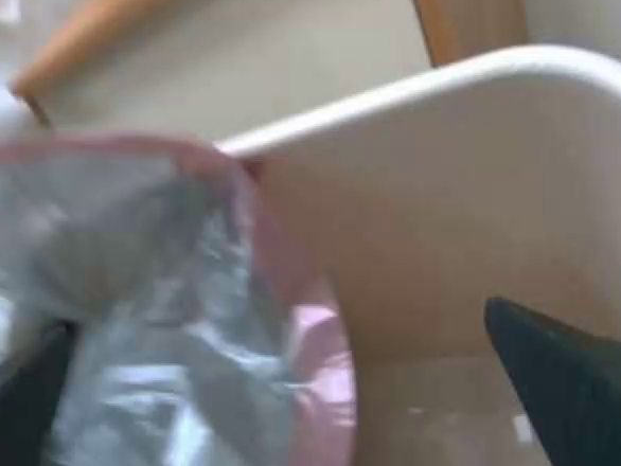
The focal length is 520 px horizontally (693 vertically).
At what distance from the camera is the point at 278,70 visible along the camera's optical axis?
0.399 meters

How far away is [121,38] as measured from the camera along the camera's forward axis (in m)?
0.419

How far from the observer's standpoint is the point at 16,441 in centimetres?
9.1

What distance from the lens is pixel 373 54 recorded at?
1.231 feet

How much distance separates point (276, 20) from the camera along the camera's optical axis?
1.240 feet

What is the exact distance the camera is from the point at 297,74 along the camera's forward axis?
15.66 inches

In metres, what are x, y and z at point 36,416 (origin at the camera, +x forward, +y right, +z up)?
(0.100, -0.057, -0.029)

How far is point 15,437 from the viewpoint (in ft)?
0.297

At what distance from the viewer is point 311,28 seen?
0.375 meters

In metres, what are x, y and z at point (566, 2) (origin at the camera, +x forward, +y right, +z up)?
(0.668, 0.299, 0.203)

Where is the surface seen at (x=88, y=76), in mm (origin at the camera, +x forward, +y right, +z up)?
(452, -201, 107)

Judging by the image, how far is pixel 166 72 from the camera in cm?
42.7
